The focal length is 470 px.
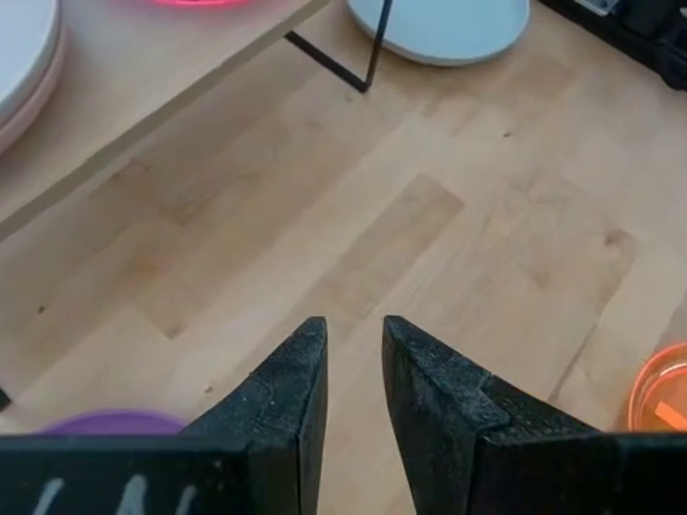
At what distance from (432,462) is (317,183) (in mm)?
338

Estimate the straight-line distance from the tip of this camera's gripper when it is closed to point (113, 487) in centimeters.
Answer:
7.9

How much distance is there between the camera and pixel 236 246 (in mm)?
364

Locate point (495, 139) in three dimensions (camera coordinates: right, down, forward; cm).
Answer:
(14.2, -11.1, 44.4)

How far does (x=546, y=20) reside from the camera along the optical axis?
52.1cm

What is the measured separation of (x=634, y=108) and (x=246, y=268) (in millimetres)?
422

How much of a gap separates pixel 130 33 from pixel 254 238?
168 mm

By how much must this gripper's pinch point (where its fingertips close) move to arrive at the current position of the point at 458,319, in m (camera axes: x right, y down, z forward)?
(0.085, 0.028, 0.255)

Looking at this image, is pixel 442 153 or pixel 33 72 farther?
pixel 442 153

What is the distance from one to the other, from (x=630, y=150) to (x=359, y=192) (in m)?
0.273

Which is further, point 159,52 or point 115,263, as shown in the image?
point 115,263

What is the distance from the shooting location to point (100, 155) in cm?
21.9

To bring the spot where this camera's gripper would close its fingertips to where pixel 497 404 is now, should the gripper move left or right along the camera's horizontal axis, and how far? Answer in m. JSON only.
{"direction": "right", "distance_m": 0.018}

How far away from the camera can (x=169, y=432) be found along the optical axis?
28.8 centimetres

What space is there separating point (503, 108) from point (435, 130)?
78mm

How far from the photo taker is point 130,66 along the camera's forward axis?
0.239 meters

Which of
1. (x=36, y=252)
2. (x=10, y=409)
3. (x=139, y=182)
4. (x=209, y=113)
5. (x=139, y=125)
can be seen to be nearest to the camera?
(x=139, y=125)

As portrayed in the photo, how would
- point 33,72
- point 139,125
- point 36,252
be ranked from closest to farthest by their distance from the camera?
point 33,72
point 139,125
point 36,252

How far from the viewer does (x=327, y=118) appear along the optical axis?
0.427m

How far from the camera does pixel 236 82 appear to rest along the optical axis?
0.430 meters

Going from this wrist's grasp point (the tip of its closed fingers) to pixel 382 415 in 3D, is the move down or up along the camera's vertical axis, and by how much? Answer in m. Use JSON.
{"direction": "down", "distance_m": 0.091}

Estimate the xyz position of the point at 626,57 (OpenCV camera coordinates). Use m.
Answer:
(0.303, -0.215, 0.513)

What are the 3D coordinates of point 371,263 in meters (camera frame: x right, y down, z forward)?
(0.022, 0.005, 0.373)

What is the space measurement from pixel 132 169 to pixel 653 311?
44.7cm

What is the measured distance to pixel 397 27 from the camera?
0.468 metres

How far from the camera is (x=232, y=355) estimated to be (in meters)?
0.329

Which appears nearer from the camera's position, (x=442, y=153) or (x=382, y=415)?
(x=382, y=415)
